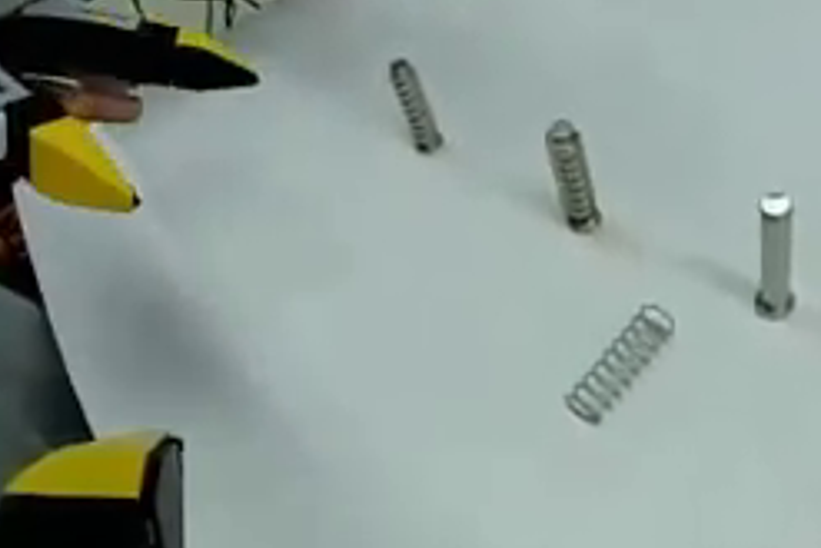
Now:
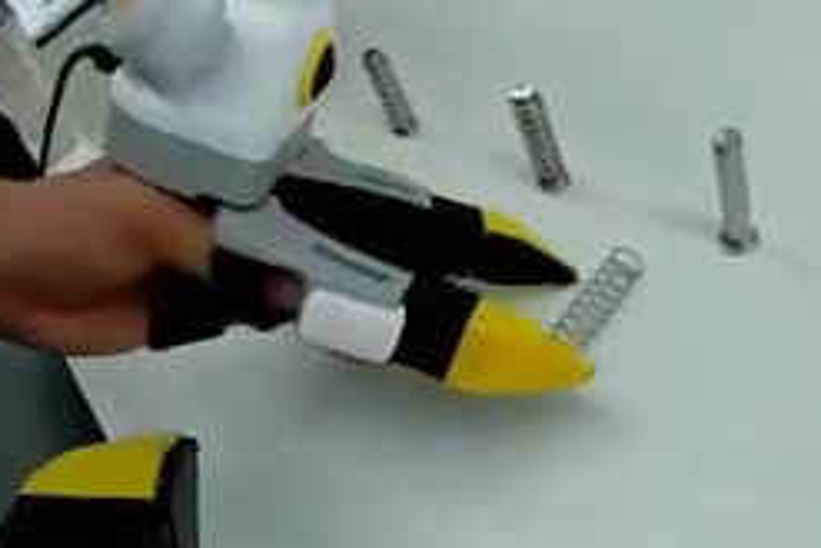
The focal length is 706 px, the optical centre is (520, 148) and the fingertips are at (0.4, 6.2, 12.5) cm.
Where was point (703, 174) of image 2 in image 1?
[743, 232]
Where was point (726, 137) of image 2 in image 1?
[776, 208]
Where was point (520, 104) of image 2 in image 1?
[556, 142]
